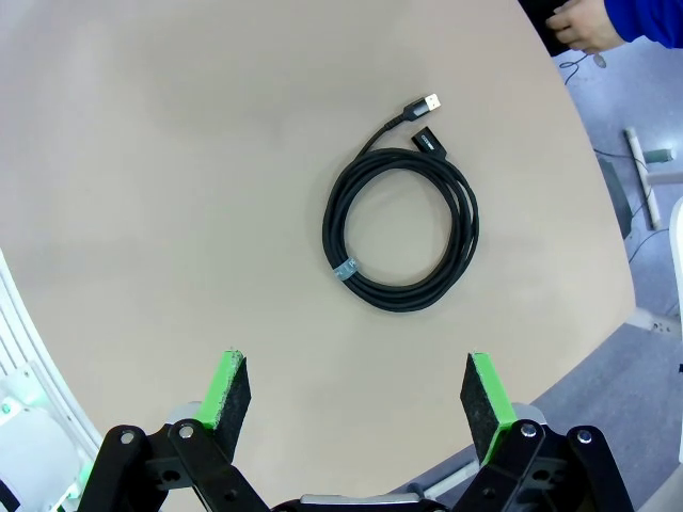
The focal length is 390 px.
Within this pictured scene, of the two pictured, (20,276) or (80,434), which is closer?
(20,276)

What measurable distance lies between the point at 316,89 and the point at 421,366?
0.869 ft

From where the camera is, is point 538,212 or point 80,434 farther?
point 80,434

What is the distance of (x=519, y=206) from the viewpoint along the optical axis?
1.146 feet

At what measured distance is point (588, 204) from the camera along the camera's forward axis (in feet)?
1.196

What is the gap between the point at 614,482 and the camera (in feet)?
0.217

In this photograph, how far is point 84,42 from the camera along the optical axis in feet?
0.886

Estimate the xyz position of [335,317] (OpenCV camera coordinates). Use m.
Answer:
(-0.006, 0.046, 0.331)

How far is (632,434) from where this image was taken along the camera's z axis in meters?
1.546

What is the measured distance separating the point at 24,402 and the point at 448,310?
1.931 feet

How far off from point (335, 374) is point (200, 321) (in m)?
0.127

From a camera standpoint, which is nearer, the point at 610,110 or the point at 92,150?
the point at 92,150

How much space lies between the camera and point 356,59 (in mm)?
313

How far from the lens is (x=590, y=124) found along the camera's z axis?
52.68 inches

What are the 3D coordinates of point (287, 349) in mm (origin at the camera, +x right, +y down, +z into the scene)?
(-47, 73, 327)

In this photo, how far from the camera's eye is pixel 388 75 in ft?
1.045

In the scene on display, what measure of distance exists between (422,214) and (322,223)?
89 millimetres
